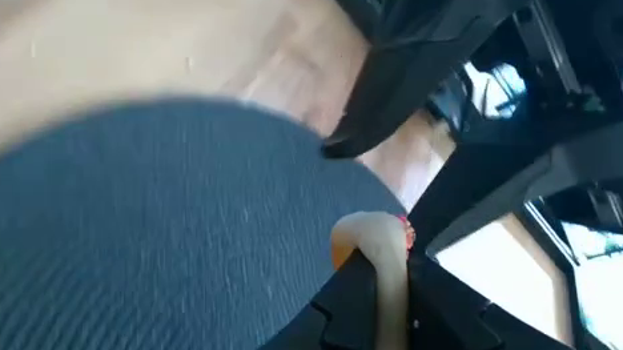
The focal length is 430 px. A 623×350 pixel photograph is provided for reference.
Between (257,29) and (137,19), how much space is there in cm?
10.1

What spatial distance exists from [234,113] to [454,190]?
0.191m

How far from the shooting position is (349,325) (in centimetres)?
6.5

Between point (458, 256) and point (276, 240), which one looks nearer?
point (276, 240)

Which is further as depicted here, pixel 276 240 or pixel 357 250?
pixel 276 240

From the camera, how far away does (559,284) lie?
573mm

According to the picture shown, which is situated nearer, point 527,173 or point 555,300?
point 527,173

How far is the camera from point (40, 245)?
0.184 m

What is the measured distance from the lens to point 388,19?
0.125 metres

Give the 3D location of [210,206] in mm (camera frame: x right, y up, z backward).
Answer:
(-56, -18, -247)

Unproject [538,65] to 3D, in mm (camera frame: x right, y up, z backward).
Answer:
(81, 39, -149)

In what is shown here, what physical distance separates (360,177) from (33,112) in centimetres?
22.5

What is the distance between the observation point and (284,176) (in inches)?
11.64

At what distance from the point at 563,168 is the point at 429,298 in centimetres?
8.6

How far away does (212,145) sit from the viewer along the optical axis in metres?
0.266

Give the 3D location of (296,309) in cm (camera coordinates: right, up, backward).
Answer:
(-0.9, -8.0, -25.4)

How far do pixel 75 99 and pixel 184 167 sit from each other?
61 millimetres

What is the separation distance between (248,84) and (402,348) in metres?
0.254

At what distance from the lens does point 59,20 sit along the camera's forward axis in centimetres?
23.6

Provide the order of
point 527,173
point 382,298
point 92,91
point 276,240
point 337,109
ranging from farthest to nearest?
1. point 337,109
2. point 276,240
3. point 92,91
4. point 527,173
5. point 382,298

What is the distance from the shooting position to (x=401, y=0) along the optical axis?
4.95 inches

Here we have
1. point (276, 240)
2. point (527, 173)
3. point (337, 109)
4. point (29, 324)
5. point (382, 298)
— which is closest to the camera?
point (382, 298)

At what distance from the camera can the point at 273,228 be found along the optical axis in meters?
0.269
